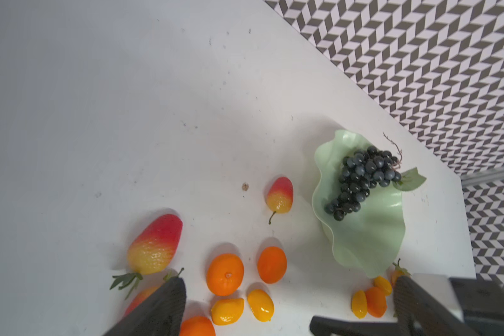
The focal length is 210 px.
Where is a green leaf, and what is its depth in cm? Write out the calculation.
Location: (412, 179)
Edge pixels: (400, 190), (418, 173)
Size in pixels = sqrt((418 - 400)^2 + (190 - 173)^2) = 25 px
Physical size ≈ 4.3 cm
Distance from the camera = focal length * physical size / size in pixels = 210 * 4.3 / 25 = 36.1 cm
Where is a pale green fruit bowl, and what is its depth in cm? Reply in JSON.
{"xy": [366, 237], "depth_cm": 38.9}
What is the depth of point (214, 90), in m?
0.329
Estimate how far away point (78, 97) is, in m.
0.235
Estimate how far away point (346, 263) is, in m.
0.307
